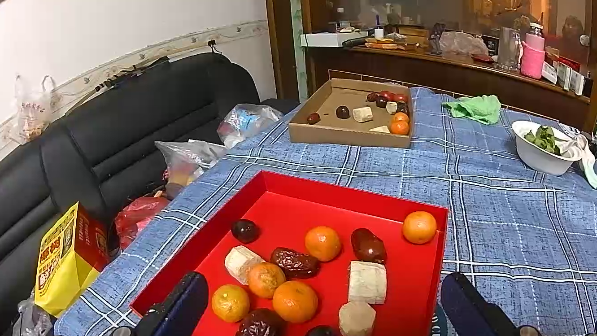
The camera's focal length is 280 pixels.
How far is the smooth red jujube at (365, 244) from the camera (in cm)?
26.4
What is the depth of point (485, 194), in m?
0.34
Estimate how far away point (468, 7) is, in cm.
79.1
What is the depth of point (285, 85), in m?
1.46
